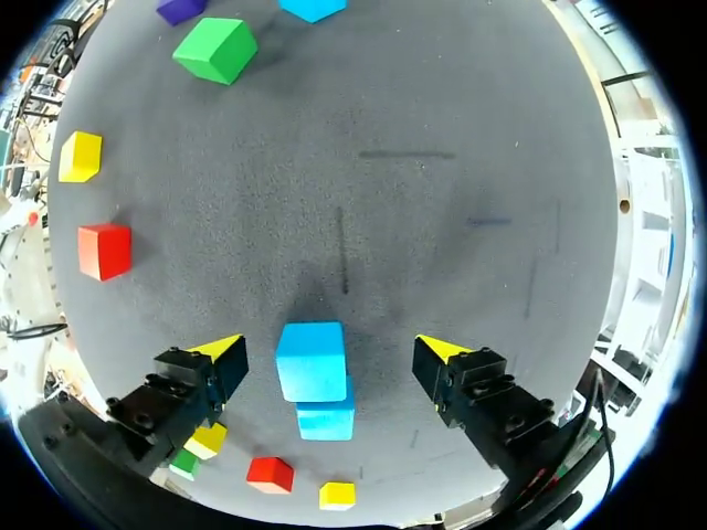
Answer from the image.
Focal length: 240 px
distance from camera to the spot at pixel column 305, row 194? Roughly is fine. 11 cm
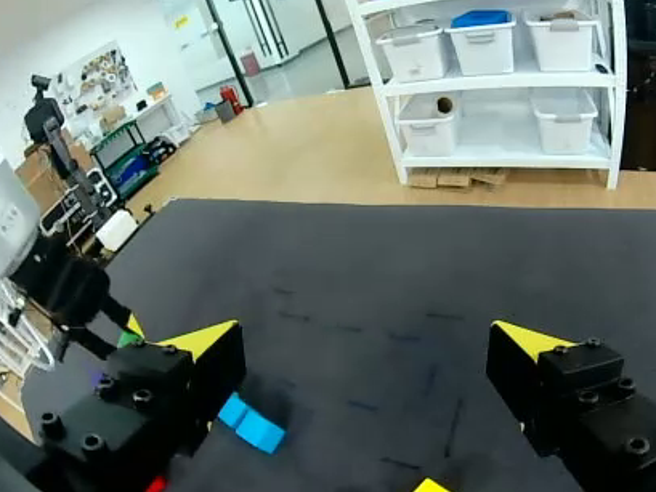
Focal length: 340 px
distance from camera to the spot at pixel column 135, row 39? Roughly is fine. 354 cm
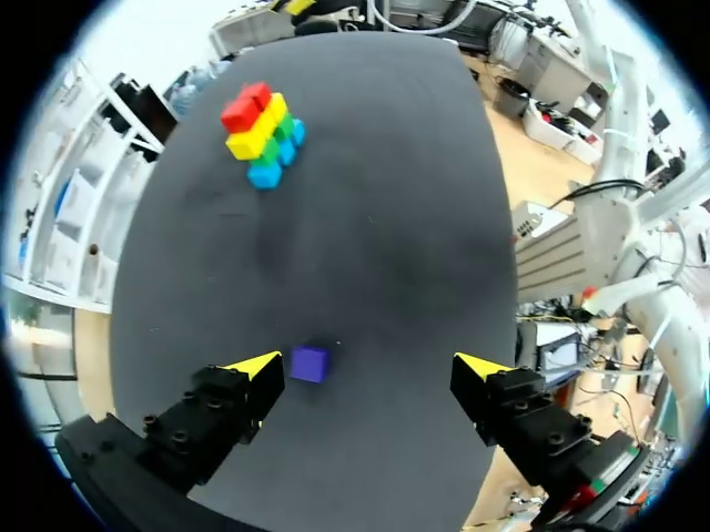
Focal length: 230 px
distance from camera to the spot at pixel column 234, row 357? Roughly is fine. 23 cm
